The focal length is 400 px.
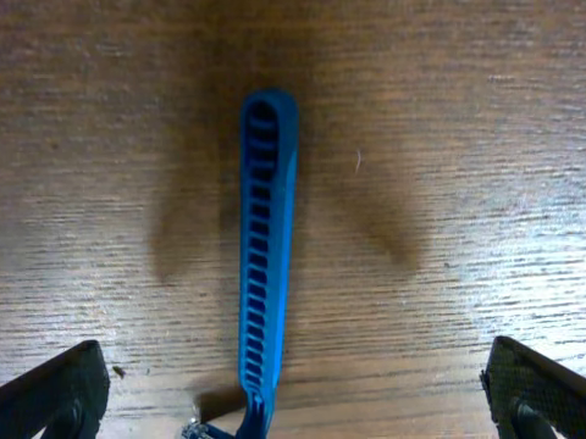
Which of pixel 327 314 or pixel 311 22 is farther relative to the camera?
pixel 327 314

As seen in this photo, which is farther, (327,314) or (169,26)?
(327,314)

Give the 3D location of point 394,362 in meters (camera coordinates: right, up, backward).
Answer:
(0.032, -0.045, -0.123)

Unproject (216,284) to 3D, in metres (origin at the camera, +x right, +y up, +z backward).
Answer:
(-0.021, -0.018, -0.110)

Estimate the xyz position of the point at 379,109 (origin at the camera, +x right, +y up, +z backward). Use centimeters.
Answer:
(2.0, 2.5, -9.0)

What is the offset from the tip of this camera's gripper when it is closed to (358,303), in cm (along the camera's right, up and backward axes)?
(1.8, 1.0, -1.8)

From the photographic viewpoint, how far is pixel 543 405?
7.3 cm

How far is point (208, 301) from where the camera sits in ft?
0.370

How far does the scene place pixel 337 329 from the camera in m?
0.117

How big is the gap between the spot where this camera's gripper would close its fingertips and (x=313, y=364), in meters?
0.030

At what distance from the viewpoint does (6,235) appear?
0.340 feet

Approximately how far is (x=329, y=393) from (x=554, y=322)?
7.3 centimetres

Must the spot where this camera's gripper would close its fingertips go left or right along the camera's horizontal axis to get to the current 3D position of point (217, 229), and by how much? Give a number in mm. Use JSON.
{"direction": "left", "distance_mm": 20}

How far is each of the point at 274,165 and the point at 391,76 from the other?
0.108ft

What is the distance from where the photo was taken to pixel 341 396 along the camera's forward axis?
129 millimetres

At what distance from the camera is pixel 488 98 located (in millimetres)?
89

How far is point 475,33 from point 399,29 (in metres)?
0.016

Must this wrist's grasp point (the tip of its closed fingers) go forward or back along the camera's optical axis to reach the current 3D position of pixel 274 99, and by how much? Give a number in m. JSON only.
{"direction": "back", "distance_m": 0.017}

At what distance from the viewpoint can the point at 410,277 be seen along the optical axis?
110 mm

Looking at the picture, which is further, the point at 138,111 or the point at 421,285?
the point at 421,285

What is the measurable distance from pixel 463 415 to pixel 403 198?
86mm

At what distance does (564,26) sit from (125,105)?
3.84 inches

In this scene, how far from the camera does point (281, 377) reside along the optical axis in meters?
0.125

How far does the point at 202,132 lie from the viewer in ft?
0.303

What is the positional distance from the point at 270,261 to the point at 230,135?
3.1cm
